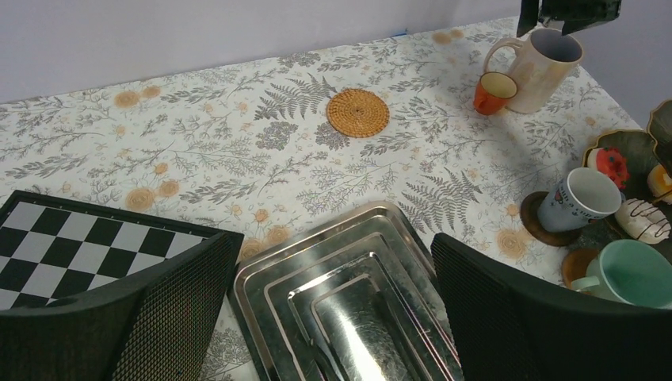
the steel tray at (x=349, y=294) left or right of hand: Right
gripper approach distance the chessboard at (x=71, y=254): 12.8 cm
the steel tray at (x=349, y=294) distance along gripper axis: 10.0 cm
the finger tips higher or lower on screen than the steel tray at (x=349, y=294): Higher
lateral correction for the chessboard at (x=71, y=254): Left
